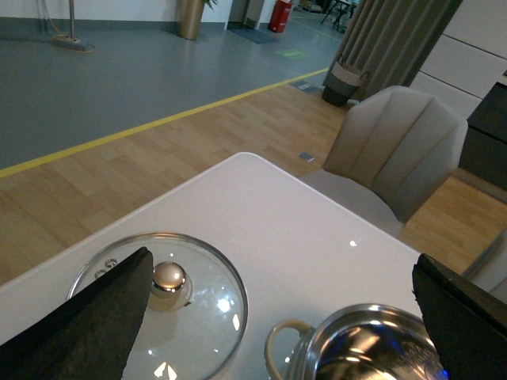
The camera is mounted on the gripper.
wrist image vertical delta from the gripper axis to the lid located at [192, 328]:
Down 0.29 metres
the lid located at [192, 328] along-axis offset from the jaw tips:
0.20 metres
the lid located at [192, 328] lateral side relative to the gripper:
Left
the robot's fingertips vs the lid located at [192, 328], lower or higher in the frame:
Higher
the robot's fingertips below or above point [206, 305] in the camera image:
Above
